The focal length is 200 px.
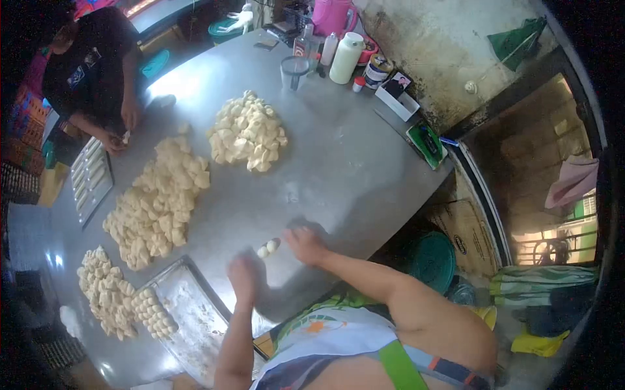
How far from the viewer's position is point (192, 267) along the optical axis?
0.520m

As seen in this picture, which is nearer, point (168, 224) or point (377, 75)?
point (168, 224)

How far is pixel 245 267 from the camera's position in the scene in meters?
0.513

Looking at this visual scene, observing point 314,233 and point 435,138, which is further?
point 435,138

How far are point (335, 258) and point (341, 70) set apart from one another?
2.291ft

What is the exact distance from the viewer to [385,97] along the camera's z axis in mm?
731

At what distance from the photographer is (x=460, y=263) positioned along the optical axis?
924mm

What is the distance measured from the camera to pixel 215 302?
511mm

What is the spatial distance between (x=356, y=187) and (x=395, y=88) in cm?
49.2

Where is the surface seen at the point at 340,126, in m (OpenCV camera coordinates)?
(0.124, -0.262, 0.696)

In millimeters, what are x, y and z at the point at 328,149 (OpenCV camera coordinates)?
(77, -168, 671)

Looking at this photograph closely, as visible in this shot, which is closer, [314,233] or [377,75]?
[314,233]

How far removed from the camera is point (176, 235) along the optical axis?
1.729ft

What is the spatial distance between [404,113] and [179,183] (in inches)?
35.54

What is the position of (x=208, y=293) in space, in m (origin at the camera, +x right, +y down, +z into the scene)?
(-0.299, 0.290, 0.508)

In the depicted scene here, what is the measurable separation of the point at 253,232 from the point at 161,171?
380 mm

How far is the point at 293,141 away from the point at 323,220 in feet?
0.915

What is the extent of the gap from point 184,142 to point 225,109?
0.187 m

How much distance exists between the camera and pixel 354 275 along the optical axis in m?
0.469

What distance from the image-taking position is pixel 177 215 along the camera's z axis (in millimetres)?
532

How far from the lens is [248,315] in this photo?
17.91 inches
